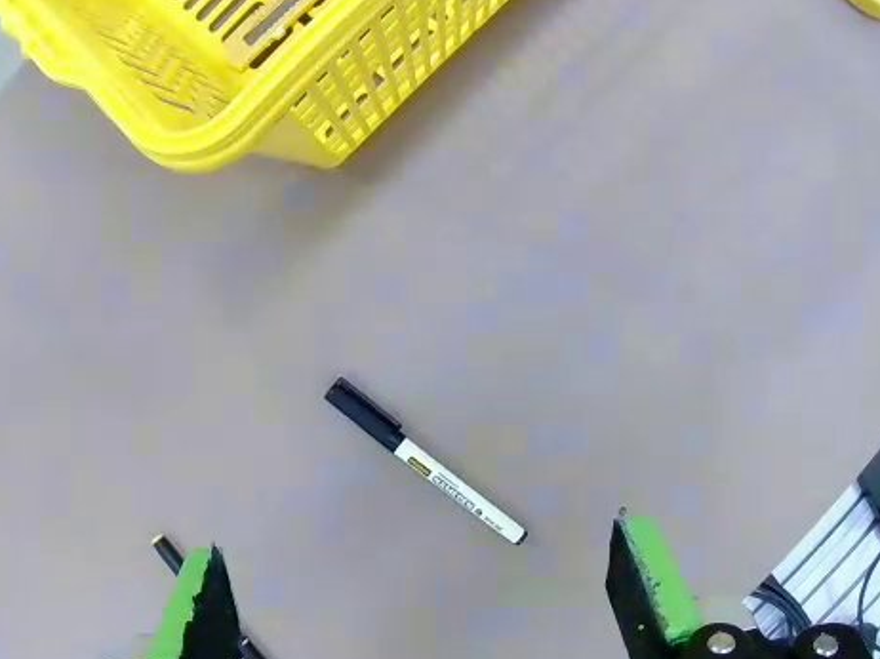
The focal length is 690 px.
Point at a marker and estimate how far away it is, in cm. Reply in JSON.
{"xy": [343, 395], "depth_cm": 38.8}
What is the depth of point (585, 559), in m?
0.38
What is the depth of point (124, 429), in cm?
42.1
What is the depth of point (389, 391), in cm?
39.2
